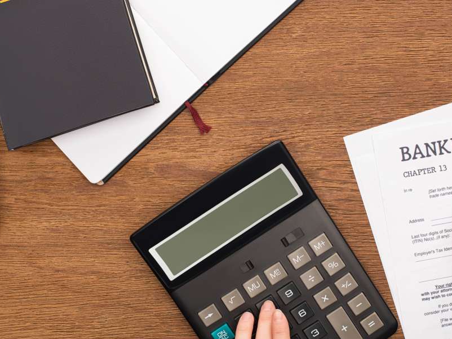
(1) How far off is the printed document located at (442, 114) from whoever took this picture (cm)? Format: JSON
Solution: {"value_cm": 52}
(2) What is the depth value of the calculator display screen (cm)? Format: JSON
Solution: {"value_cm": 50}
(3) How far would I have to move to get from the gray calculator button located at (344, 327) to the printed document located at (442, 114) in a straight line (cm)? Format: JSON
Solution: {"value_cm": 22}
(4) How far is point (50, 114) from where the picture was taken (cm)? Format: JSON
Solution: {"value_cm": 50}
